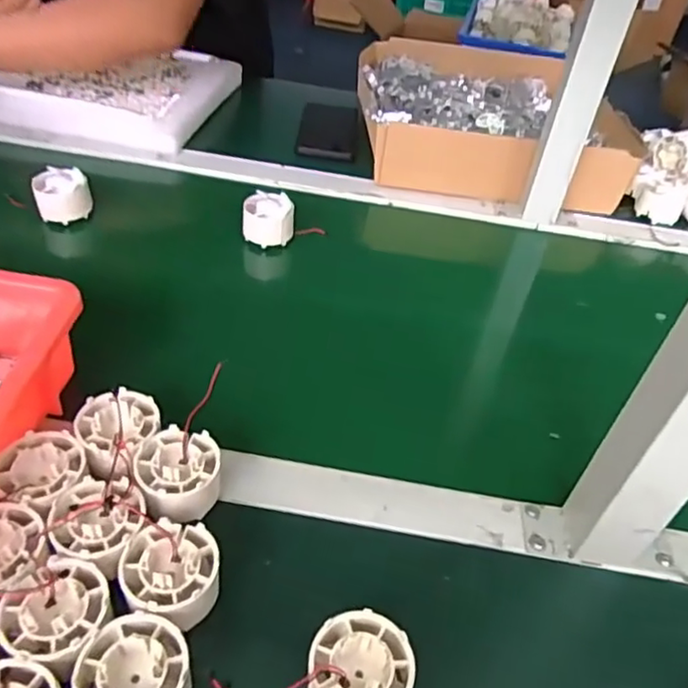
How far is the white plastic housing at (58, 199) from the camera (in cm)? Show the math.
Edges: (33, 196), (92, 196)
Real size ≈ 6.0 cm
Apparent size = 92 − 33 = 59 px
Focal length ≈ 620 px
Depth = focal length × real size ÷ apparent size = 620 × 6.0 ÷ 59 = 63.1 cm
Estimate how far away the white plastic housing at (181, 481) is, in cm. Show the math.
Edges: (175, 424), (175, 522)
Real size ≈ 6.2 cm
Apparent size = 522 − 424 = 98 px
Depth = focal length × real size ÷ apparent size = 620 × 6.2 ÷ 98 = 39.2 cm
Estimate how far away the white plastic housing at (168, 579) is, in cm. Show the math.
Edges: (180, 524), (180, 630)
Real size ≈ 6.0 cm
Apparent size = 630 − 524 = 106 px
Depth = focal length × real size ÷ apparent size = 620 × 6.0 ÷ 106 = 35.1 cm
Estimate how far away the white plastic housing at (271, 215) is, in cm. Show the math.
Edges: (264, 191), (264, 249)
Real size ≈ 6.0 cm
Apparent size = 249 − 191 = 58 px
Depth = focal length × real size ÷ apparent size = 620 × 6.0 ÷ 58 = 64.1 cm
